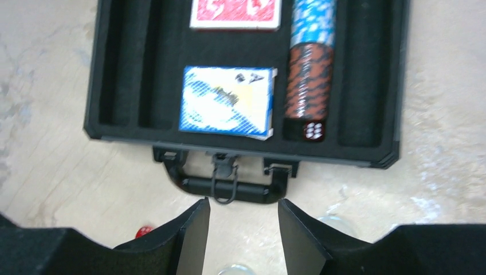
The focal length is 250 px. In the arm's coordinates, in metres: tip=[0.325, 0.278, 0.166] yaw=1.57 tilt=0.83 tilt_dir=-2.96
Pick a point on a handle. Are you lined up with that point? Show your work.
Handle: at (235, 190)
Spot straight below the gripper: (268, 180)
Error right in the picture ≈ -0.034 m
Error up in the picture ≈ -0.010 m
Picture right, in the arm's axes = (cos(yaw), sin(yaw)) = (cos(1.57), sin(1.57)) = (0.001, 1.000)
Picture up, in the arm's axes = (-sin(yaw), cos(yaw)) = (-1.000, 0.001)
Move = error right · picture right + error up · picture up = -0.034 · (0.001, 1.000) + (-0.010) · (-1.000, 0.001) = (0.010, -0.034) m
Target = tip + move = (0.325, 0.278) + (0.010, -0.034) = (0.335, 0.244) m
Distance to move = √(0.010² + (-0.034)²) = 0.035 m
Lined up (within 0.02 m)? 0.035 ≥ 0.02, so no
